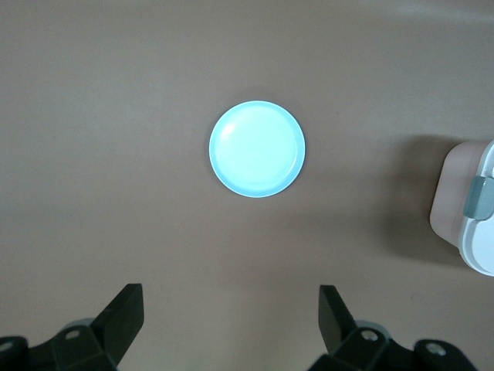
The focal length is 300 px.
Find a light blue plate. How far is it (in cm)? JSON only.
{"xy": [256, 143], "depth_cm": 58.7}
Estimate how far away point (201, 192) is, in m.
0.61
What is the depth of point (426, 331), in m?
0.65
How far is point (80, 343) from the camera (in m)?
0.10
